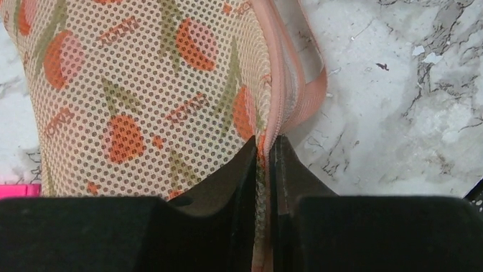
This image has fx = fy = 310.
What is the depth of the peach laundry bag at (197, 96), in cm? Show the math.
True span ≈ 15.9 cm
Endpoints: (31, 96), (324, 96)
Span in pixels = 324 − 31 = 293 px
Distance from the camera = focal length × true span ÷ span in pixels = 310 × 15.9 ÷ 293 = 16.8 cm
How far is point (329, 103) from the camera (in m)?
0.206
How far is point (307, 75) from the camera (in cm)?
20.9
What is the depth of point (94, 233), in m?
0.031
